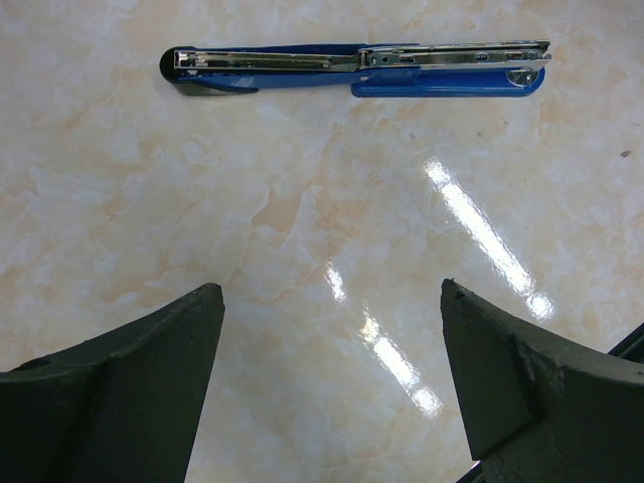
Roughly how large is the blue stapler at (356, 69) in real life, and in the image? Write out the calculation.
Actual size ≈ 28.0 cm
Opposite edges: (161, 71), (543, 68)
Apparent size = sqrt((543 - 161)^2 + (71 - 68)^2) = 382 px
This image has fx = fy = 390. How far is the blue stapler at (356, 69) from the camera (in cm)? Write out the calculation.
Distance from the camera = focal length * actual size / apparent size = 390 * 28.0 / 382 = 28.6 cm
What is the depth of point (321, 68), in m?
0.28
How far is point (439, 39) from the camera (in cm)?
31.2
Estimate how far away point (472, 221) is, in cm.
30.5
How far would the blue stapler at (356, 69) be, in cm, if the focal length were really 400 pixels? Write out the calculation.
Distance from the camera = focal length * actual size / apparent size = 400 * 28.0 / 382 = 29.3 cm
